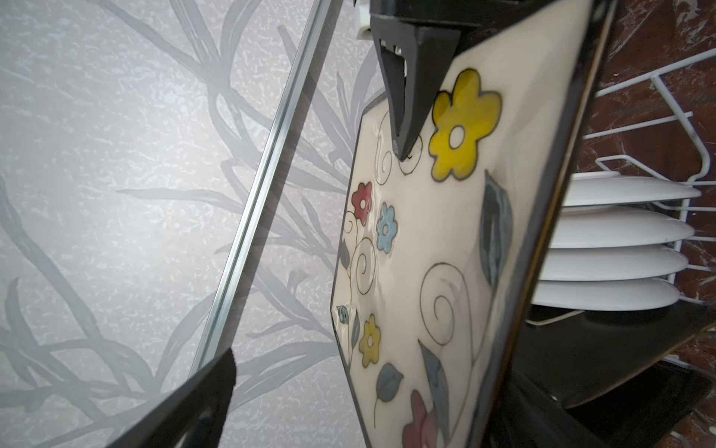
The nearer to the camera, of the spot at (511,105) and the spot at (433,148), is the spot at (511,105).
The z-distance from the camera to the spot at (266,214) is 49.7 centimeters.
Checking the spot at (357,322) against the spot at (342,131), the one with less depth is the spot at (357,322).
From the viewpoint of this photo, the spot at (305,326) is 52.8 centimeters away.
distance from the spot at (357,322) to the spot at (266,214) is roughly 35.4 centimeters
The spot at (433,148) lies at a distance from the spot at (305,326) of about 48.5 centimeters.
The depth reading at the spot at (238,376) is 48.5 centimeters.
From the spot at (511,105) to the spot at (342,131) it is 49.0 centimeters.
